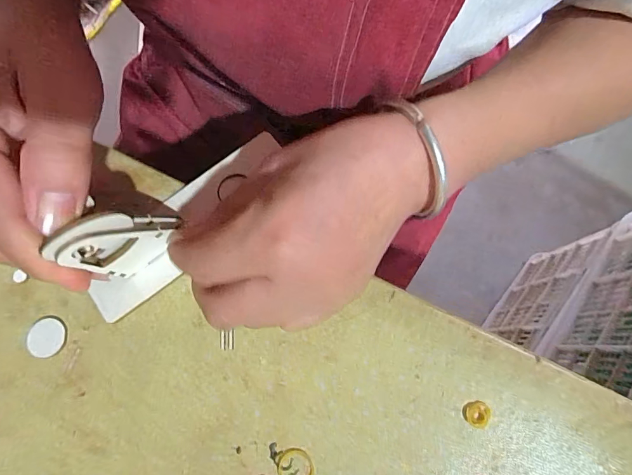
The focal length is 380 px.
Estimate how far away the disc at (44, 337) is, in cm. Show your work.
Endpoints: (46, 316), (46, 358)
Real size ≈ 2.5 cm
Size in the image = 358 − 316 = 42 px
Depth = focal length × real size / size in the image = 380 × 2.5 / 42 = 22.6 cm
